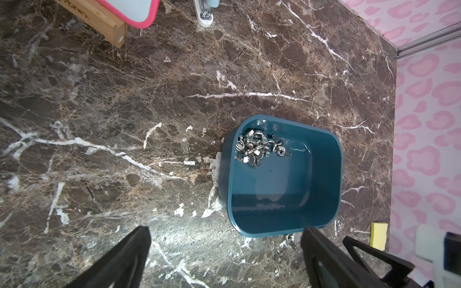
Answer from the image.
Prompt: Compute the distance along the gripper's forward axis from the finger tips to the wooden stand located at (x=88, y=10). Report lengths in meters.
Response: 0.133 m

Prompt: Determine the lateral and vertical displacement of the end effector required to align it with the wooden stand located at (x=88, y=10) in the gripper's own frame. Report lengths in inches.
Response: left by 5.2 in, up by 5.0 in

